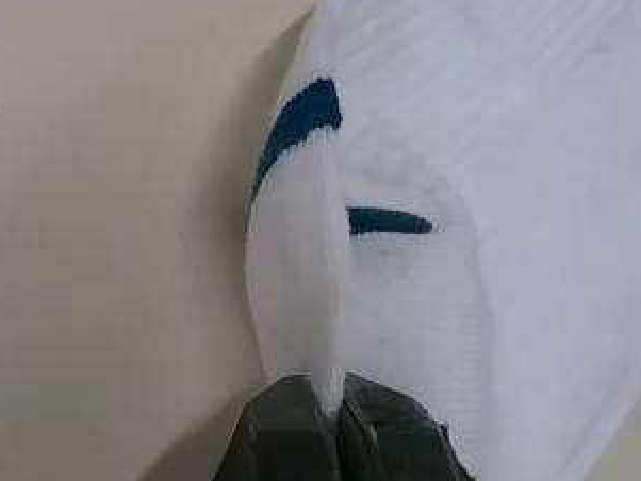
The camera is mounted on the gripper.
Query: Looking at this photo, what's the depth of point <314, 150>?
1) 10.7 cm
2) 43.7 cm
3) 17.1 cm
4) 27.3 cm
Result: 1)
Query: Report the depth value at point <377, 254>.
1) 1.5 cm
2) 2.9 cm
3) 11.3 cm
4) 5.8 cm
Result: 3)
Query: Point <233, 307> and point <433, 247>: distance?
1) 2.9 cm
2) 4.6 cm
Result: 1)
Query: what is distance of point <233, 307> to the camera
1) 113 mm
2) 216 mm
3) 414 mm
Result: 1)
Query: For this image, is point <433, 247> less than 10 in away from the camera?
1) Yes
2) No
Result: 1)
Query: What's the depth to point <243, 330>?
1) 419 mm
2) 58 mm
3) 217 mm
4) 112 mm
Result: 4)
